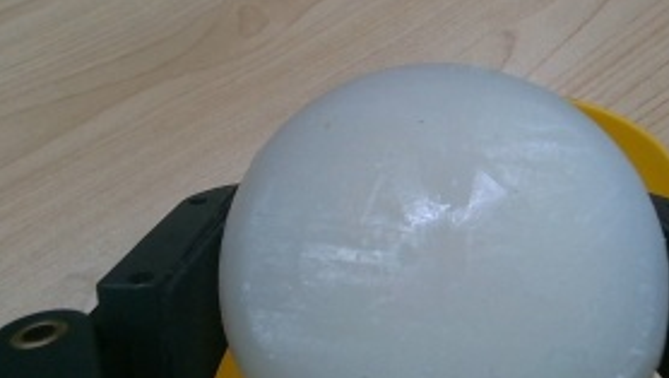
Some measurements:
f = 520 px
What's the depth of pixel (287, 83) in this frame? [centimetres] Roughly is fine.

19cm.

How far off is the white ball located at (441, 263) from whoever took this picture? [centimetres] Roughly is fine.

7cm.

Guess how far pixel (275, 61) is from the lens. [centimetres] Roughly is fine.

19cm.

